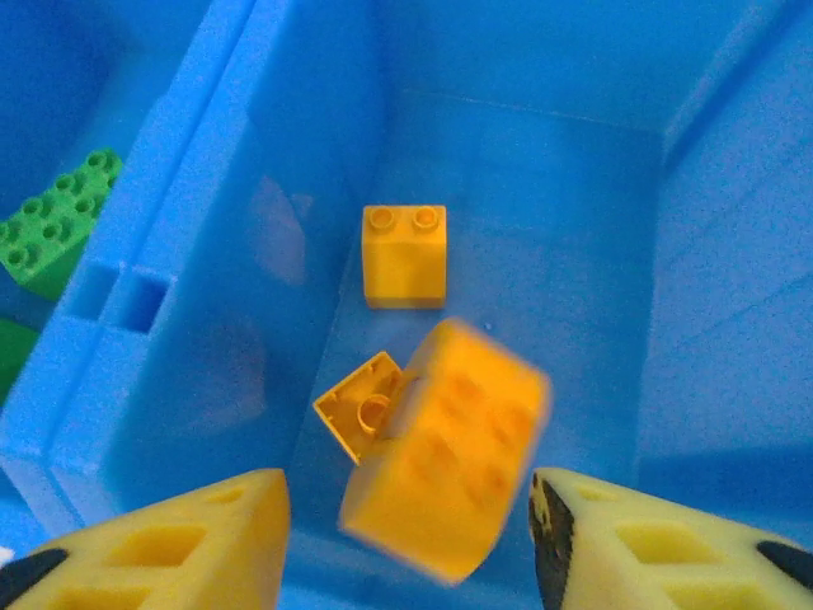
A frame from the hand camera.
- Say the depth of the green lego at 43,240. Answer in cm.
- The distance from the camera to the green lego at 43,240 is 20.1 cm.
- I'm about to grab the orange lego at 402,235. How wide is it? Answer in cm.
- Measured across, the orange lego at 402,235 comes to 3.2 cm.
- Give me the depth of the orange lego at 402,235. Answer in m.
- The camera sees the orange lego at 402,235 at a depth of 0.186 m.
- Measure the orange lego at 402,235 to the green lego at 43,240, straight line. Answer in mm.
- The Euclidean distance from the orange lego at 402,235 to the green lego at 43,240 measures 146 mm.
